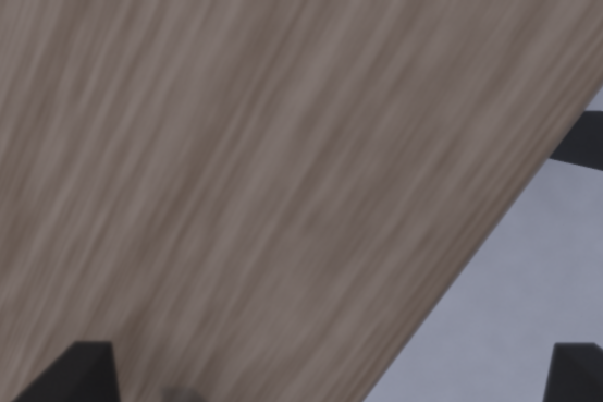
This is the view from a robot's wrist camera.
the spot at pixel <451, 244> horizontal side vs hand	right
the spot at pixel <182, 208> horizontal side vs hand	left
Cam view up-or-down from the tool axis for the spot at pixel <451, 244>	up
fingertip advance needed to reach the spot at pixel <182, 208>	1cm
